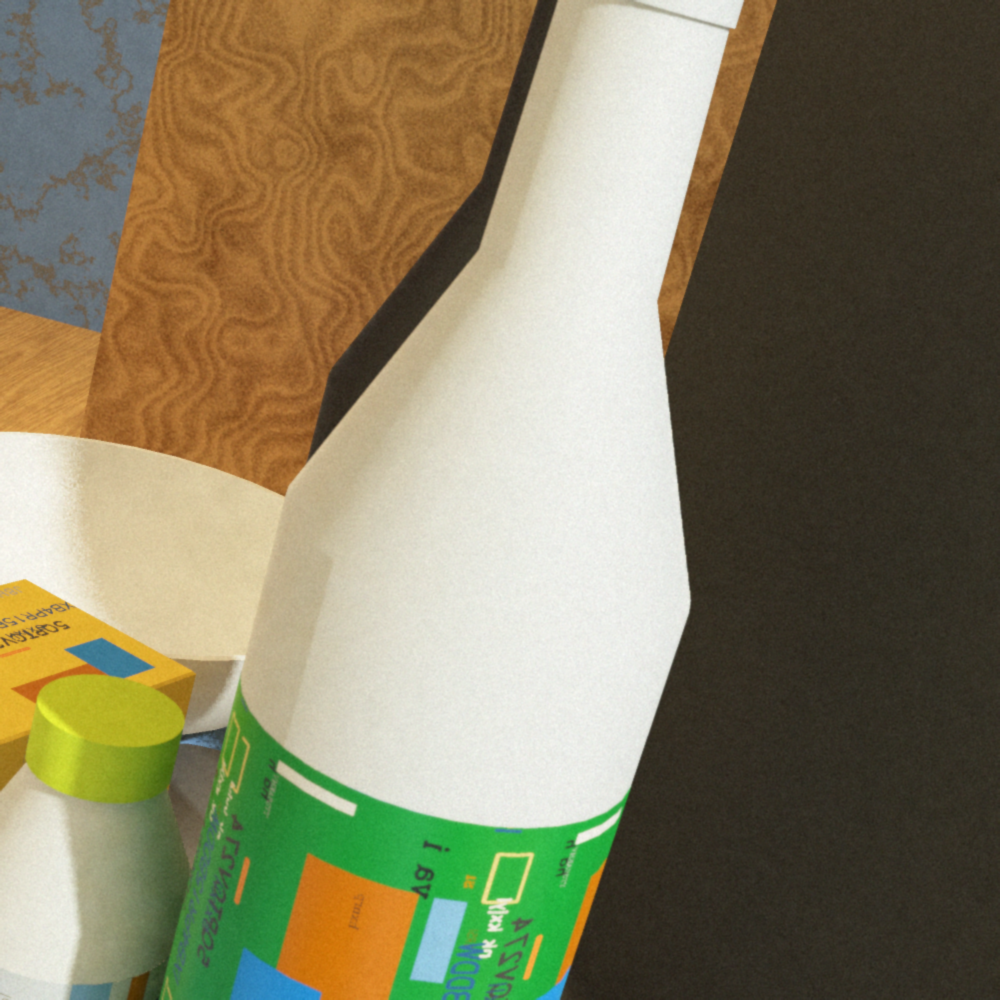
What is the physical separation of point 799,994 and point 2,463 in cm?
38.4

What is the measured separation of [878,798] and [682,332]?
0.516 feet

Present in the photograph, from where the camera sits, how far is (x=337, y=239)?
0.931m

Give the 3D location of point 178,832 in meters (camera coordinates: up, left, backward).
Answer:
(-0.070, 0.068, -0.361)

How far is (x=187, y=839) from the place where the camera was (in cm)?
53.9

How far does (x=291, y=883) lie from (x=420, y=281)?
139 millimetres

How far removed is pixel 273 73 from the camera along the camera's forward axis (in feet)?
2.984

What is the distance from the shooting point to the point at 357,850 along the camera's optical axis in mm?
288

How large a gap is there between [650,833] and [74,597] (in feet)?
0.899

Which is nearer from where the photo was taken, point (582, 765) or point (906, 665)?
point (582, 765)

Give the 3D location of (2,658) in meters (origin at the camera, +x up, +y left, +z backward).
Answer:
(-0.043, 0.134, -0.459)

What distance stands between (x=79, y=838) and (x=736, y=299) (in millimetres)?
248

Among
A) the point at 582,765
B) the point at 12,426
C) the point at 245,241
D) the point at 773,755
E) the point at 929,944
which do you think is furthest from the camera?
the point at 12,426

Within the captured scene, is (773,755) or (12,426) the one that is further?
(12,426)

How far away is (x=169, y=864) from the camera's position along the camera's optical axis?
0.353 meters

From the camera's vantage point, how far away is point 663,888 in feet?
1.631

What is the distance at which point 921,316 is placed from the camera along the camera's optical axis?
426 millimetres

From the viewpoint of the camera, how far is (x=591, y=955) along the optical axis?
0.526 m

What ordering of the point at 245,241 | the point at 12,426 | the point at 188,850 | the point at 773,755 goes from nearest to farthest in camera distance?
the point at 773,755
the point at 188,850
the point at 245,241
the point at 12,426

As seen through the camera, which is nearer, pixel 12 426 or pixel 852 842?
pixel 852 842

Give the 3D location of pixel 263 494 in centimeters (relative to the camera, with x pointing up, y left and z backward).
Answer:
(0.2, 9.6, -69.1)

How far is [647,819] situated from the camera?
1.662 feet

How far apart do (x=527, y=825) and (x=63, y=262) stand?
375.7 cm
